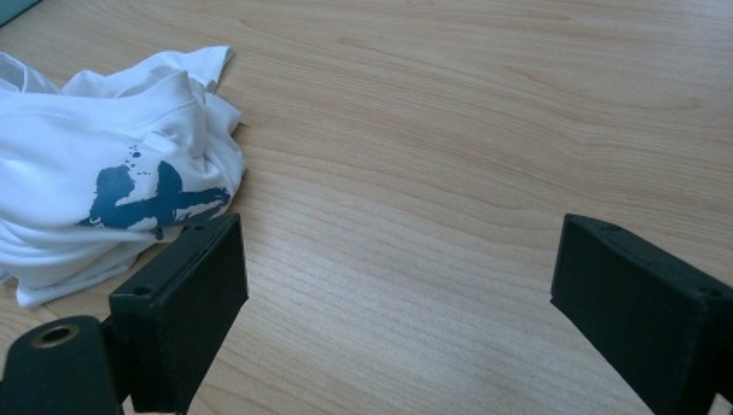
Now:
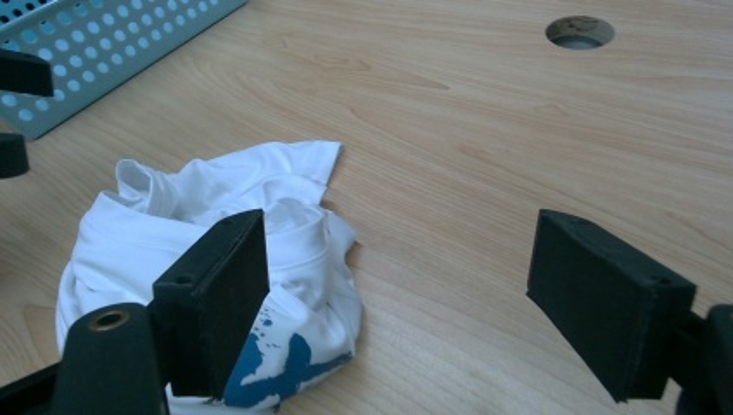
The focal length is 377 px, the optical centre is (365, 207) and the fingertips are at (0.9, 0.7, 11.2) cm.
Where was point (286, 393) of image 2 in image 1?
[163, 218]
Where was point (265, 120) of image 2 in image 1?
[158, 39]
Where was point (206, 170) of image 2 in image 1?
[98, 81]
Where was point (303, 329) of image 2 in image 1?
[170, 158]
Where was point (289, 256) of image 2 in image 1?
[157, 107]
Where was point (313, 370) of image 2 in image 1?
[189, 200]
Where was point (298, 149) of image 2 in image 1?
[187, 53]
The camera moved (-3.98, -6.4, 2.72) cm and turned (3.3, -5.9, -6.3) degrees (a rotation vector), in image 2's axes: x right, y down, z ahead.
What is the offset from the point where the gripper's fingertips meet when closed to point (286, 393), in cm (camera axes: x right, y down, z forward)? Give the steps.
Match in image 1: (163, 218)
Lens distortion: small
Without the rotation = (163, 218) rotated by (-3.3, 5.9, 6.3) degrees = (209, 220)
Disparity in y = 220 - 393 = -173 px
Pixels from centre = 220 - 207 = 13 px
Depth = (focal length * move down - pixels from centre * move ahead) / disparity = (377 * (-6.4) - 13 * 2.72) / (-173) = (-2412.8 - 35.36) / (-173) = -2448.16 / (-173) = 14.2 cm
Right of the camera = (x - centre x) * depth / focal length = (286 - 365) * 14.2 / 377 = -3.0 cm
Down from the camera = (y - centre y) * depth / focal length = (393 - 207) * 14.2 / 377 = 7.0 cm
From the fingertips = (right, down, depth) - fingertips = (-3.0, 7.0, 14.2) - (0.9, 0.7, 11.2) = (-3.9, 6.3, 3.0) cm
If I closed now, would that point be between the fingertips? no
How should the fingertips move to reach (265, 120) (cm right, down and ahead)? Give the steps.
Match in image 1: (158, 39)
Lens distortion: small
Without the rotation = (158, 39) rotated by (-3.3, 5.9, 6.3) degrees = (227, 53)
Disparity in y = 53 - 120 = -67 px
Pixels from centre = 53 - 207 = -154 px
Depth = (focal length * move down - pixels from centre * move ahead) / disparity = (377 * (-6.4) - (-154) * 2.72) / (-67) = (-2412.8 - (-418.88)) / (-67) = -1993.92 / (-67) = 29.8 cm
Right of the camera = (x - centre x) * depth / focal length = (265 - 365) * 29.8 / 377 = -7.9 cm
Down from the camera = (y - centre y) * depth / focal length = (120 - 207) * 29.8 / 377 = -6.9 cm
From the fingertips = (right, down, depth) - fingertips = (-7.9, -6.9, 29.8) - (0.9, 0.7, 11.2) = (-8.8, -7.6, 18.6) cm
If I closed now, would that point be between the fingertips? no
